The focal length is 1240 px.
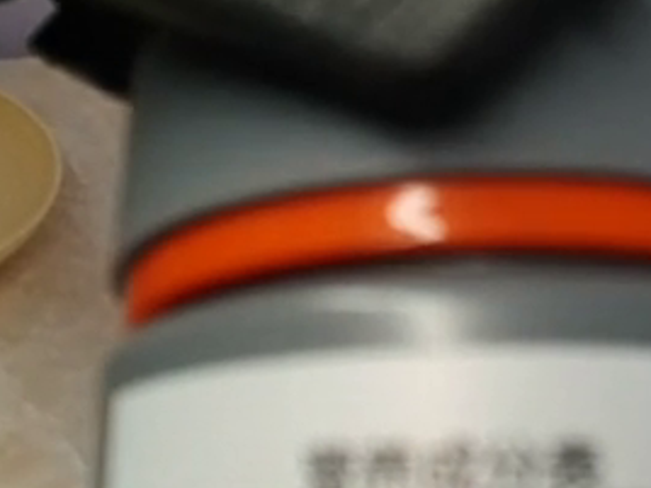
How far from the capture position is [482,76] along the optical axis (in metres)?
0.06

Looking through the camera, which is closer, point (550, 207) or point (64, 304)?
point (550, 207)

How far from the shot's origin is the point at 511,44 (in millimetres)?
60

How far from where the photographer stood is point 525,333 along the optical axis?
0.06m

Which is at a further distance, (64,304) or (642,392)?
(64,304)

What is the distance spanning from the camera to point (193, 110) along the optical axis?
0.224 ft

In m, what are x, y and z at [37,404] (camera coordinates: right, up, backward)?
(-0.115, -0.064, -0.491)

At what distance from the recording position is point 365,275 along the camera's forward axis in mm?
60

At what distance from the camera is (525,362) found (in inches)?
2.19

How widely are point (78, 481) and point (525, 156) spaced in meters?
0.43

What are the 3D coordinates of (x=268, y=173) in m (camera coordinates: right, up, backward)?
(-0.003, 0.004, -0.063)

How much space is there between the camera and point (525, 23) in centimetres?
6.0

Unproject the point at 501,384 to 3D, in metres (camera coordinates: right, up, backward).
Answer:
(0.008, -0.006, -0.055)

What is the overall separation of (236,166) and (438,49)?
1.2 cm

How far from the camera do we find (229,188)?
6.4 cm

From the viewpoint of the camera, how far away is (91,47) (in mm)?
142

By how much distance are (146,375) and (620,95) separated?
28 mm
